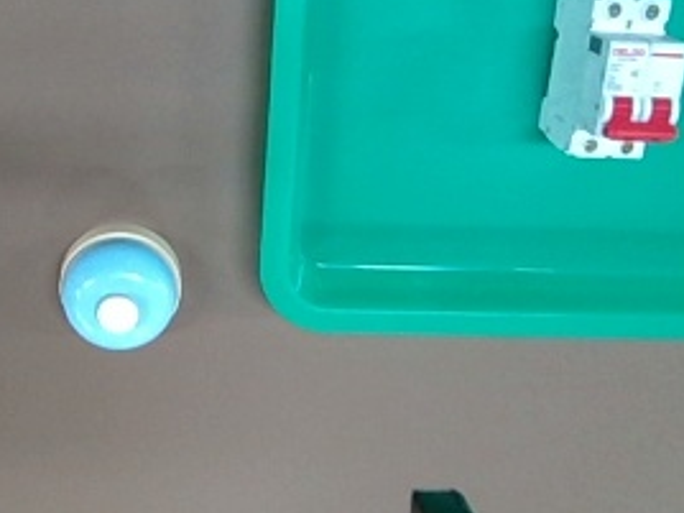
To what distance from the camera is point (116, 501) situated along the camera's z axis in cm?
58.0

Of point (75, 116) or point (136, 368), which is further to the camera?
point (136, 368)

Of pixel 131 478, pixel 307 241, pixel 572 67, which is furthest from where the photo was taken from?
pixel 131 478

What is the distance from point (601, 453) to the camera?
617 millimetres

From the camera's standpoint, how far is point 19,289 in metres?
0.517

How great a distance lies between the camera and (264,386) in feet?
1.851

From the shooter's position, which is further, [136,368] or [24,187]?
[136,368]

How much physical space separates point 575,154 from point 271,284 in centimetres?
16.1

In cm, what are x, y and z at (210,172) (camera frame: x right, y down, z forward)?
(-6.8, -4.4, 50.8)

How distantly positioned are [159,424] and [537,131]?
26.2 cm

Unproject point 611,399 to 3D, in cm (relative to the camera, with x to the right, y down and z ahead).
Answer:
(15.0, 7.9, 60.2)

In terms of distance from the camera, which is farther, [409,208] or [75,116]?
[409,208]

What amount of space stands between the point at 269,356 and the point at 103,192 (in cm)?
13.2

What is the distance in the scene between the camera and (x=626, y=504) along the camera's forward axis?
0.634 meters

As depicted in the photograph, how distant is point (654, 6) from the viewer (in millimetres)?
467

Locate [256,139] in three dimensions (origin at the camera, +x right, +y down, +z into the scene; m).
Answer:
(-0.044, -0.060, 0.505)

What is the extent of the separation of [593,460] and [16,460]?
33.4cm

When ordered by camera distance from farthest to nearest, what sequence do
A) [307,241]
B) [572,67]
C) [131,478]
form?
[131,478], [307,241], [572,67]

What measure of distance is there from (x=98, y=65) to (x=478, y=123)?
197 millimetres

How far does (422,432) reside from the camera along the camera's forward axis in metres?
0.592

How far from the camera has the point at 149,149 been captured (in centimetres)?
49.7

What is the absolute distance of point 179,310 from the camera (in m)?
0.537

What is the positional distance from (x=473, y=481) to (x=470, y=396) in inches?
2.24
